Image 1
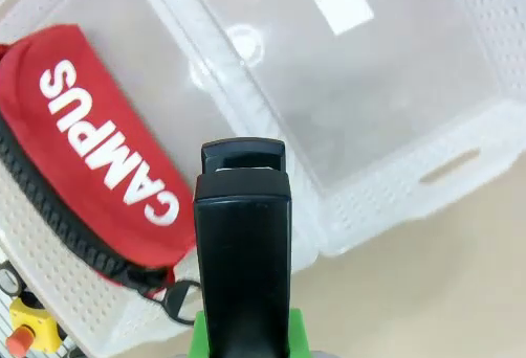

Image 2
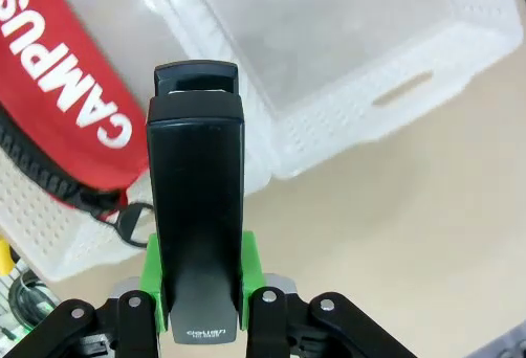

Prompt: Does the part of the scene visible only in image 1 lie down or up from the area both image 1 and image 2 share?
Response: Up

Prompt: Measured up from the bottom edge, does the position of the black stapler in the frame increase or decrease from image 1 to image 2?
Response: Increase

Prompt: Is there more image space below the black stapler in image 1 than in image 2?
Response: No

